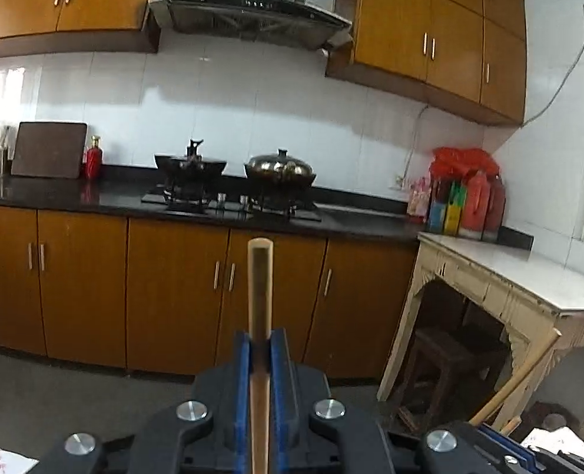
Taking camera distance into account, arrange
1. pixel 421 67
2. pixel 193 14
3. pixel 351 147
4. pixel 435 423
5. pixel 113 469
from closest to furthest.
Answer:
1. pixel 113 469
2. pixel 435 423
3. pixel 193 14
4. pixel 421 67
5. pixel 351 147

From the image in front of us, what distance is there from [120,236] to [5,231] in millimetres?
507

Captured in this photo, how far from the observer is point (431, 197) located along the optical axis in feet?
6.38

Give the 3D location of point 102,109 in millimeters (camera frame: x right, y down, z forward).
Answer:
(-947, -663, 1579)

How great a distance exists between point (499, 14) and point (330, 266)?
1.75 m

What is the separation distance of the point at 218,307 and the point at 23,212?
0.87 meters

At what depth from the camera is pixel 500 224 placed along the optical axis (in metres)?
1.85

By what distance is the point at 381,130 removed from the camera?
192.1cm

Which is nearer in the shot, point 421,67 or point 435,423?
point 435,423

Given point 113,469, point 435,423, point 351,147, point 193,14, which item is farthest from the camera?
point 351,147

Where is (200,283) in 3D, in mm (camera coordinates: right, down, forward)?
(-344, 174, 1326)

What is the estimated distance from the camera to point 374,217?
6.029ft

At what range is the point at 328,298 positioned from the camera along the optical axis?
4.777 ft

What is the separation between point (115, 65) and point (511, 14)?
7.382ft

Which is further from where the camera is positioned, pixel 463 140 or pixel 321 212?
pixel 463 140

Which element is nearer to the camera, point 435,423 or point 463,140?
point 435,423

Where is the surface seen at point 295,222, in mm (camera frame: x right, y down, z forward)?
(13, -58, 1404)

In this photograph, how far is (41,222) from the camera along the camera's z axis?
112.3cm

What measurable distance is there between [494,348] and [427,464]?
1.45 metres

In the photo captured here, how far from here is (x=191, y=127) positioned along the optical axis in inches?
67.03

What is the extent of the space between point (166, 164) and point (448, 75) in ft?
4.56

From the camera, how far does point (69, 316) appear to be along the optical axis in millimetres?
1239

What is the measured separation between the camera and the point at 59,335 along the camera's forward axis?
125.1 centimetres
